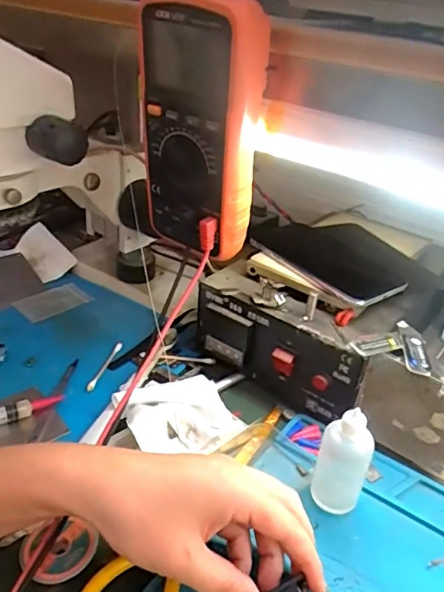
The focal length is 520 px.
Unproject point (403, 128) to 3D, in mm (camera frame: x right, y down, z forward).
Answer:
(155, -144, 446)

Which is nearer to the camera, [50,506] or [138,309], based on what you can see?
[50,506]

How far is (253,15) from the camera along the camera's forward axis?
31.9cm

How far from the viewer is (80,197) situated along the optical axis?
505mm

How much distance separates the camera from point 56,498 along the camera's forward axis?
0.916ft

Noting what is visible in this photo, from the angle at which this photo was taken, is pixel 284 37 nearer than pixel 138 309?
Yes

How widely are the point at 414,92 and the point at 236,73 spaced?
0.180 metres

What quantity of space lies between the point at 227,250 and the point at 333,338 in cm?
10.9

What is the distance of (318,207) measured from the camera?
2.198 feet

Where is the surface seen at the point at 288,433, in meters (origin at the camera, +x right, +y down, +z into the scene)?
(0.055, 0.113, 0.433)

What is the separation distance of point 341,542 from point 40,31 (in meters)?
0.457

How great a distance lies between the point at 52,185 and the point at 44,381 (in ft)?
0.565

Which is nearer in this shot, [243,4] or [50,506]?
[50,506]

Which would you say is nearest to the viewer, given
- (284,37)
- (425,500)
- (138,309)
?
(284,37)

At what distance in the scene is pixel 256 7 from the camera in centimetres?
32.3

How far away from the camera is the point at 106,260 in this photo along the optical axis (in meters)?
0.638

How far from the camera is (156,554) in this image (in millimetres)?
279

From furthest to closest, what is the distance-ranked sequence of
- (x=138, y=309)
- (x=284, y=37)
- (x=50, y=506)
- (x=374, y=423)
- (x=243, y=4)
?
(x=138, y=309)
(x=374, y=423)
(x=284, y=37)
(x=243, y=4)
(x=50, y=506)

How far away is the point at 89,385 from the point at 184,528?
210mm

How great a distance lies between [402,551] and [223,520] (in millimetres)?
144

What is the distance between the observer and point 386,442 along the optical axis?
0.430 meters

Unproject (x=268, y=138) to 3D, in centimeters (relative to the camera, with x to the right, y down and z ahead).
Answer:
(3.4, -11.6, 38.4)

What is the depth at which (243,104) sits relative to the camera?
1.115 feet
